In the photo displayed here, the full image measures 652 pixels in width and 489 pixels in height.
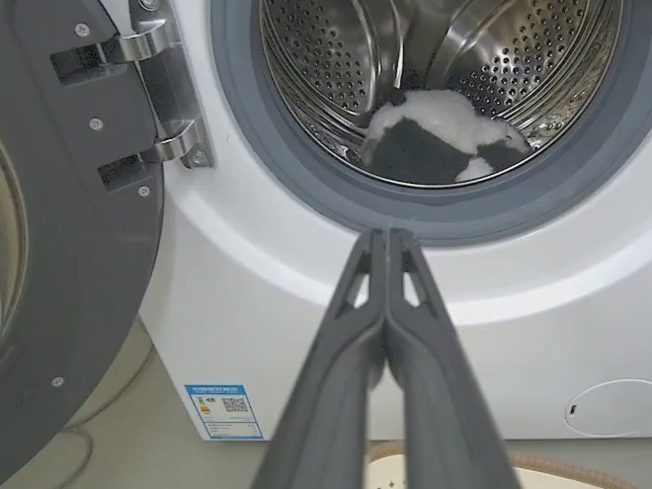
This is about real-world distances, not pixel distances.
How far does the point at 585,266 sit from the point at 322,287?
0.817 ft

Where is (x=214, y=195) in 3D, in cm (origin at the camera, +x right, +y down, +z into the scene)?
(-9.6, -4.3, 43.8)

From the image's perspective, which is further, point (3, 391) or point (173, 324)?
point (173, 324)

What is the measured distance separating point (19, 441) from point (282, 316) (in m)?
0.219

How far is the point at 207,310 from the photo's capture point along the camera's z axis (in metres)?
0.498

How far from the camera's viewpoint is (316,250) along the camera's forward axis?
0.460 metres

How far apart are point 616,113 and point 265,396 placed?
46.4 centimetres

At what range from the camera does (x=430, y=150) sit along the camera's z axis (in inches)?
21.78

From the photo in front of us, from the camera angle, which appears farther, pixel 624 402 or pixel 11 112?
pixel 624 402

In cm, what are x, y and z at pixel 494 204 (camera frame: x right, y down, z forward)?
(15.1, -3.5, 42.1)

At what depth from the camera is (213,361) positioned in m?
0.544

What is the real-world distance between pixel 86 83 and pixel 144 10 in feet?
0.244

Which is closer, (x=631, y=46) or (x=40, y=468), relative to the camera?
(x=631, y=46)

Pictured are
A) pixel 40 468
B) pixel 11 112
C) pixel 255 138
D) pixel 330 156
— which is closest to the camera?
pixel 11 112

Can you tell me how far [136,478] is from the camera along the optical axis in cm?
65.9

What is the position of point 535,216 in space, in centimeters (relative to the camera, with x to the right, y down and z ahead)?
(18.0, -2.3, 39.7)

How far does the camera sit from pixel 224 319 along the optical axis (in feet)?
1.648

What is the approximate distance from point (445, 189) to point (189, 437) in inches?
19.00

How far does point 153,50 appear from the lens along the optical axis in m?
0.342

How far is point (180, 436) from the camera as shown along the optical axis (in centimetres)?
69.5

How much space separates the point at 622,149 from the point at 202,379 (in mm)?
485

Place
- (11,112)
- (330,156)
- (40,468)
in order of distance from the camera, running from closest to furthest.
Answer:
(11,112)
(330,156)
(40,468)

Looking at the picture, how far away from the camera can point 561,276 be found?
0.429 meters
